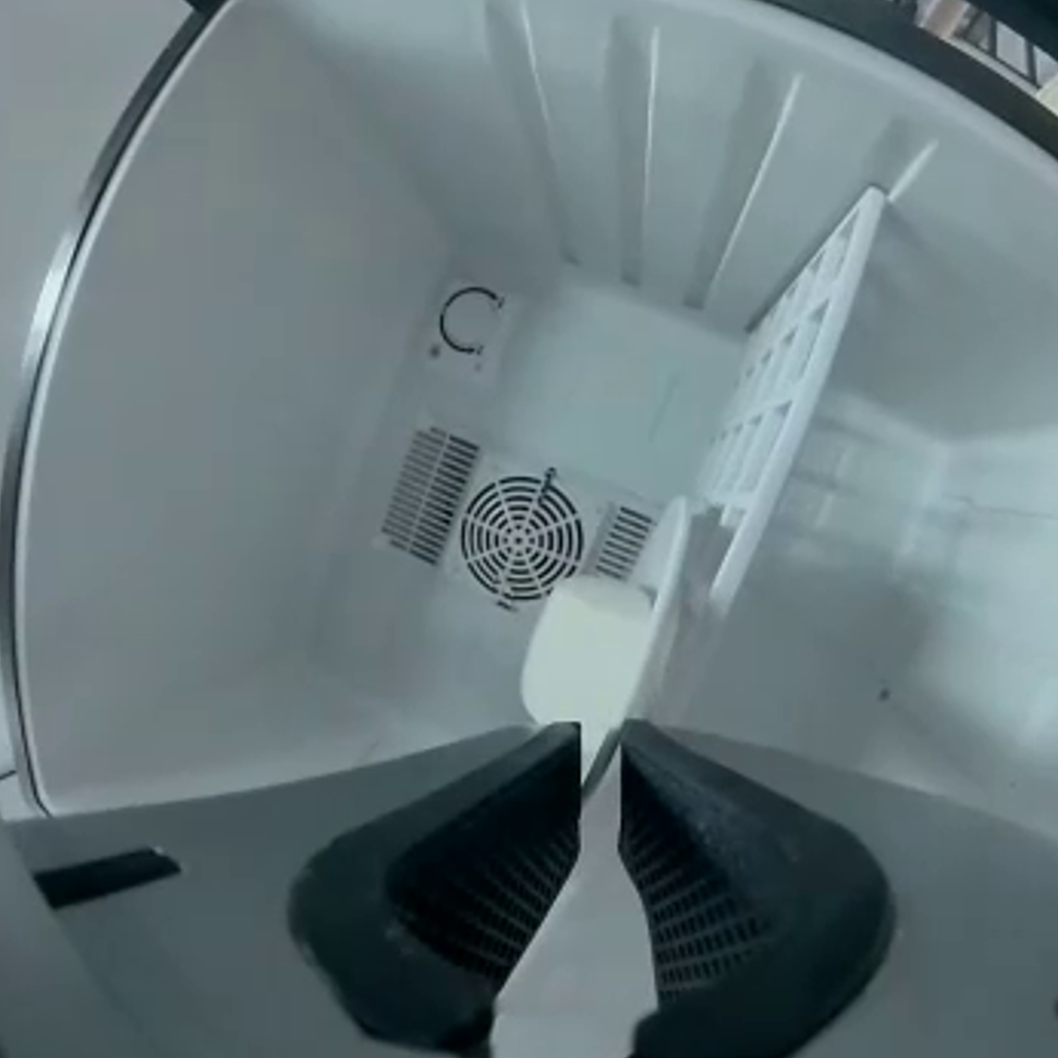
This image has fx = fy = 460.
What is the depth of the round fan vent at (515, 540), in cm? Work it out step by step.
Real size ≈ 8.4 cm
Edge pixels: (466, 565), (579, 509)
Size in pixels = √((579 − 466)² + (565 − 509)²) = 126 px
Distance from the camera = focal length × real size / size in pixels = 460 × 8.4 / 126 = 30.7 cm
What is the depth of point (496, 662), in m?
0.30
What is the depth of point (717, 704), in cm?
29.7
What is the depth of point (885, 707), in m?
0.25
